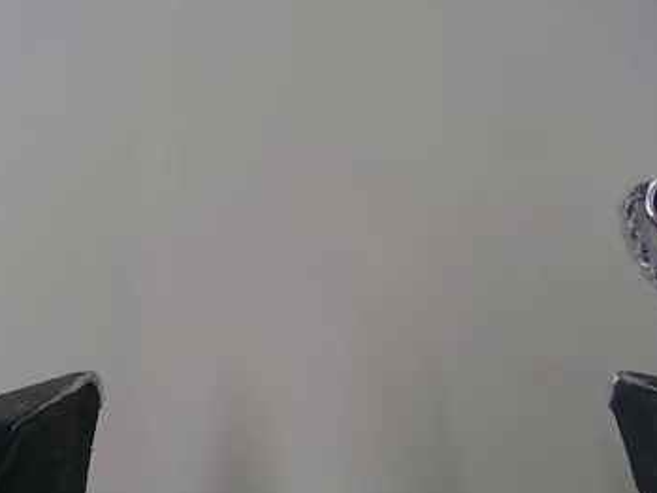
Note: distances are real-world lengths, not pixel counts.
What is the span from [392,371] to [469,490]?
0.096ft

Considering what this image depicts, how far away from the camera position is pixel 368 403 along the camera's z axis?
6.11 inches

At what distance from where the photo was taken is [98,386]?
0.330 feet

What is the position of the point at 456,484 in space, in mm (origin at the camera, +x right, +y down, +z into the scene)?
(25, 47, 145)

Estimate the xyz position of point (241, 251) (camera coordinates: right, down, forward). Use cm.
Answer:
(-2.1, 0.1, 17.7)

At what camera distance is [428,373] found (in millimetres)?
157

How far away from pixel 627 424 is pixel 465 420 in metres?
0.057

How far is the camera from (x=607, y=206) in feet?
0.568

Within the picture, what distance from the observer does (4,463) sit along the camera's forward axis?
2.59 inches

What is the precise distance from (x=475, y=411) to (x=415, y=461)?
0.016 meters

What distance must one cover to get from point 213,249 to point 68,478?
3.82 inches

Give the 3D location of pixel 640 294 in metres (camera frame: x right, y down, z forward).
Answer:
(0.067, 0.011, 0.161)

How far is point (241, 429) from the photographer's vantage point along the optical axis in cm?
15.5

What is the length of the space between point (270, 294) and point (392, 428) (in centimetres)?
4.2

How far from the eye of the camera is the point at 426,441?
15.0 centimetres

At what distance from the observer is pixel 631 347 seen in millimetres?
155

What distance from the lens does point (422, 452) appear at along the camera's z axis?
0.149m

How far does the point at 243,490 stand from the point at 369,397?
3.3cm
